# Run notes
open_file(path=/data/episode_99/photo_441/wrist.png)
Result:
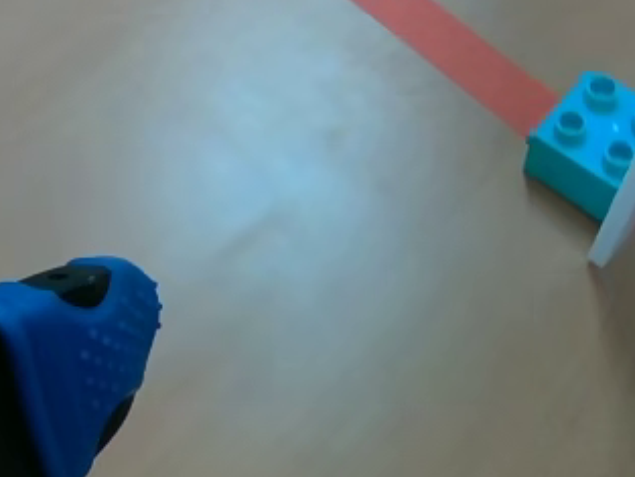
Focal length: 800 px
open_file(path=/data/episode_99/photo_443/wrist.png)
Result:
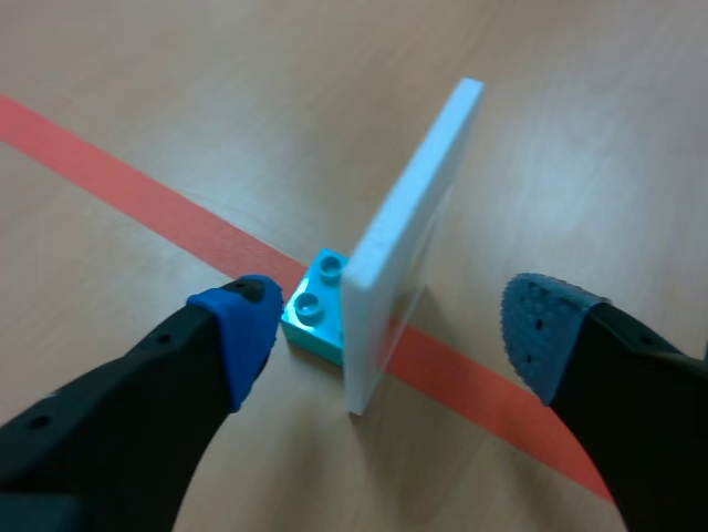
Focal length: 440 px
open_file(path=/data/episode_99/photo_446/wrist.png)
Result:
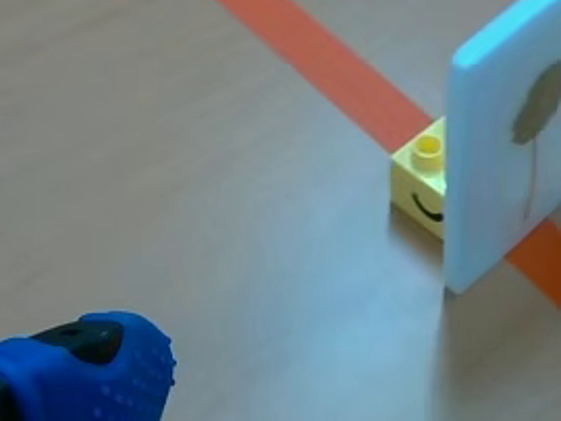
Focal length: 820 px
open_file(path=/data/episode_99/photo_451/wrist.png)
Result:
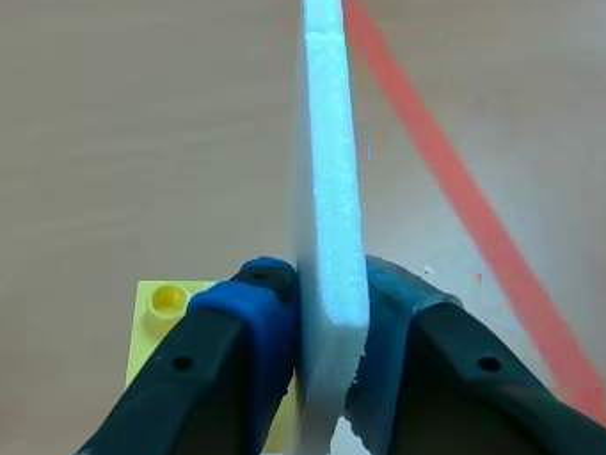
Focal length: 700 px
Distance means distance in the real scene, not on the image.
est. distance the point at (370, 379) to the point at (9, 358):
23.4 centimeters.
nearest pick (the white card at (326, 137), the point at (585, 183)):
The white card at (326, 137).
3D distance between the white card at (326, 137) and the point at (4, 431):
23.8 centimeters.
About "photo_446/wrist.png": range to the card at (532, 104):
18.4 centimeters.
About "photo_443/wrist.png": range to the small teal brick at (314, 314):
14.1 centimeters.
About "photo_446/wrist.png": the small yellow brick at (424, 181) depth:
21.8 centimeters.
